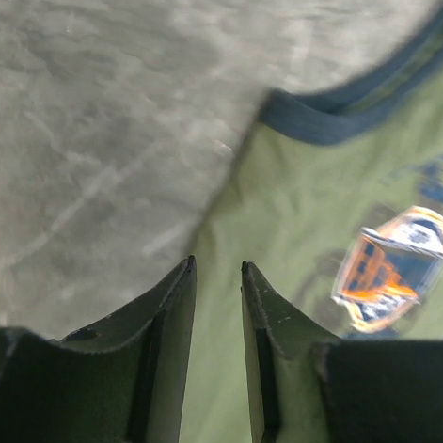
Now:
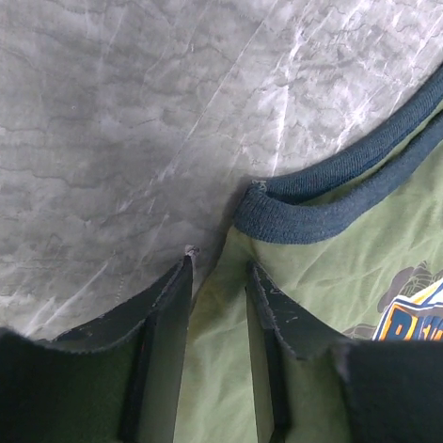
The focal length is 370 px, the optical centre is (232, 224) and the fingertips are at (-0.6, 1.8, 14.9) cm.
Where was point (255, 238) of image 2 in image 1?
[279, 132]
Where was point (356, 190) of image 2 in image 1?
[355, 114]
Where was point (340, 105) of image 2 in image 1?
[347, 47]
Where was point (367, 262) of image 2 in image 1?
[352, 184]
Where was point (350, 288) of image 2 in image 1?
[336, 206]
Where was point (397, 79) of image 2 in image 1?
[390, 34]
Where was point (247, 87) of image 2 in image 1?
[279, 13]
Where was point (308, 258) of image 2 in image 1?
[313, 160]
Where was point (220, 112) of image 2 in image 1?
[260, 30]
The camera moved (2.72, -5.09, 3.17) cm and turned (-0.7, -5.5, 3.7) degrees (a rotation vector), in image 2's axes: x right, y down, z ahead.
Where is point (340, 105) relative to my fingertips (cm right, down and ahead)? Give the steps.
In image 1: (347, 47)
Lens distortion: small
Corrected for the turn = (347, 47) rotated by (0.7, 5.5, -3.7) degrees = (376, 27)
Parallax in y = 27 − 105 = -78 px
Pixels from centre = 27 − 224 = -197 px
Depth = (focal length × move down − pixels from centre × move ahead) ÷ parallax = (370 × (-5.09) − (-197) × 3.17) ÷ (-78) = (-1883.3 − (-624.49)) ÷ (-78) = -1258.81 ÷ (-78) = 16.1 cm
Right of the camera = (x − centre x) × depth ÷ focal length = (340 − 232) × 16.1 ÷ 370 = 4.7 cm
Down from the camera = (y − centre y) × depth ÷ focal length = (105 − 224) × 16.1 ÷ 370 = -5.2 cm
Offset = (right, down, depth) − fingertips = (4.7, -5.2, 16.1) − (-0.6, 1.8, 14.9) = (5.3, -7.0, 1.2) cm
If I closed now, would that point be between the fingertips? no
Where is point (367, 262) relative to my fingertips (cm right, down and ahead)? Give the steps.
In image 1: (352, 184)
Lens distortion: small
Corrected for the turn = (352, 184) rotated by (0.7, 5.5, -3.7) degrees = (390, 169)
Parallax in y = 169 − 262 = -93 px
Pixels from centre = 169 − 224 = -55 px
Depth = (focal length × move down − pixels from centre × move ahead) ÷ parallax = (370 × (-5.09) − (-55) × 3.17) ÷ (-93) = (-1883.3 − (-174.35)) ÷ (-93) = -1708.95 ÷ (-93) = 18.4 cm
Right of the camera = (x − centre x) × depth ÷ focal length = (367 − 232) × 18.4 ÷ 370 = 6.7 cm
Down from the camera = (y − centre y) × depth ÷ focal length = (262 − 224) × 18.4 ÷ 370 = 1.9 cm
Offset = (right, down, depth) − fingertips = (6.7, 1.9, 18.4) − (-0.6, 1.8, 14.9) = (7.3, 0.1, 3.5) cm
If I closed now, would that point be between the fingertips? no
